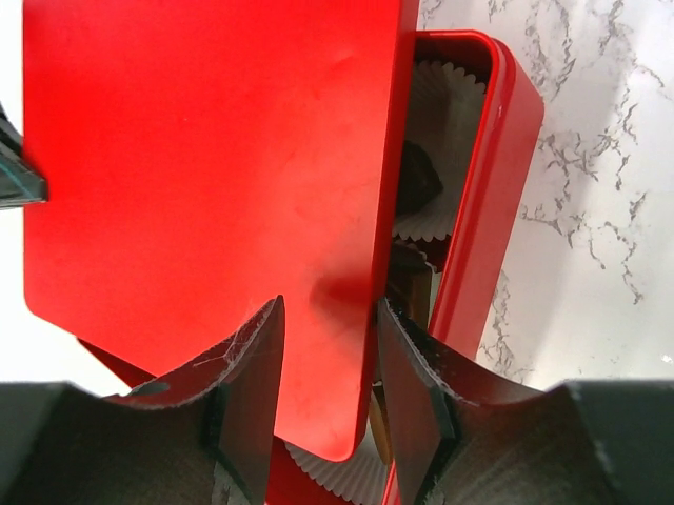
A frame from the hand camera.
- In the camera image, which side of the paper cup, right or left, is the one farther from the gripper?
- right
- If the camera were level and pointing due north, would the box @ [495, 210] be toward the east or west?
- east
- From the viewpoint of someone looking out from the camera, is the box @ [495, 210] on their left or right?
- right
- If the image were cropped to keep only x < width / 2, would the paper cup be cut out?
- yes
